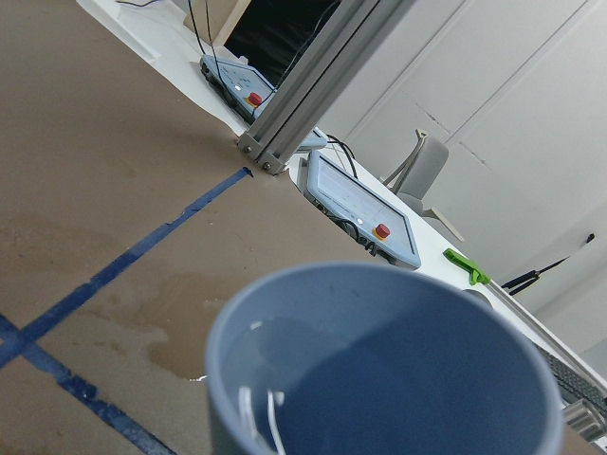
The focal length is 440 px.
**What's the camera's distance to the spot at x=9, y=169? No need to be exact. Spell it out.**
Twelve inches

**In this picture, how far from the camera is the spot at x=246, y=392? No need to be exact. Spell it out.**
Seven inches

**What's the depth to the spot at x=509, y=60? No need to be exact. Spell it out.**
Eighty-five inches

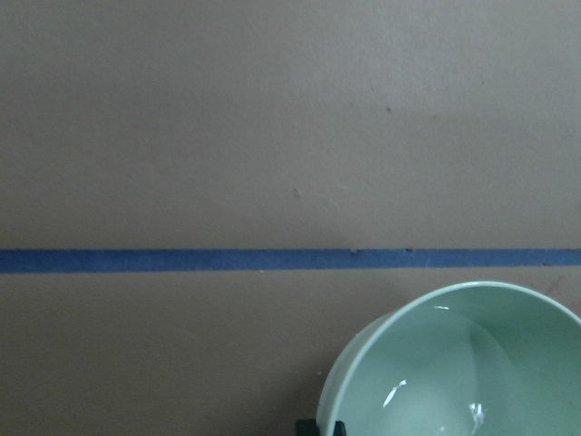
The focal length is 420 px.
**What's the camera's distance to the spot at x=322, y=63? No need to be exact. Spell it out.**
Nine inches

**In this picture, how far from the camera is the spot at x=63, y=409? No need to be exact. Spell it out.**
Six inches

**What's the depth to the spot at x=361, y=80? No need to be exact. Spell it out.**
Nine inches

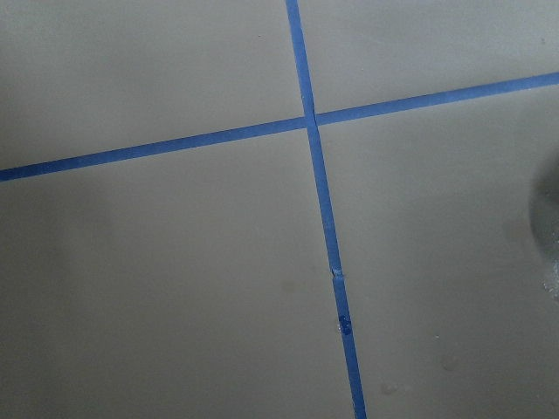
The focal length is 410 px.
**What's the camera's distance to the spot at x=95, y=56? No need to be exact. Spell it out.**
Fourteen inches

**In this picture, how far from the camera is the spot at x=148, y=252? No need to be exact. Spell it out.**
Fourteen inches

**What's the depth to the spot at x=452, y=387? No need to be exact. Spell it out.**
Fourteen inches

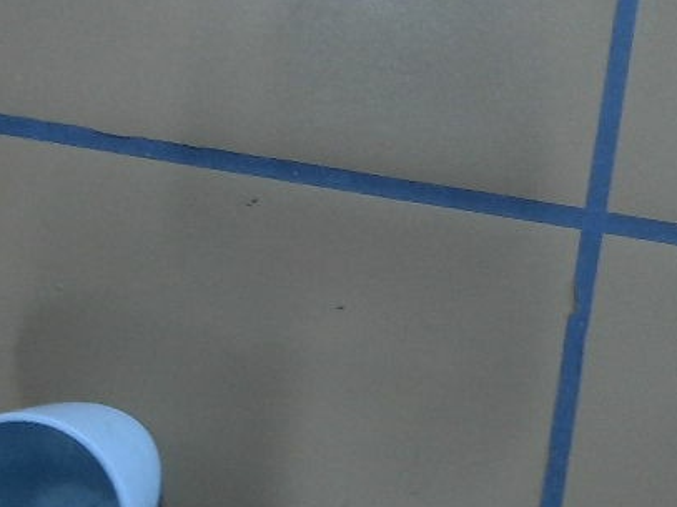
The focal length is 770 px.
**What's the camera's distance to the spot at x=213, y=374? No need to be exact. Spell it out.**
Fourteen inches

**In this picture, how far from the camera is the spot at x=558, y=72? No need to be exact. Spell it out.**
Fifteen inches

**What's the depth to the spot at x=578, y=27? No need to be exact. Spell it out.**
Fifteen inches

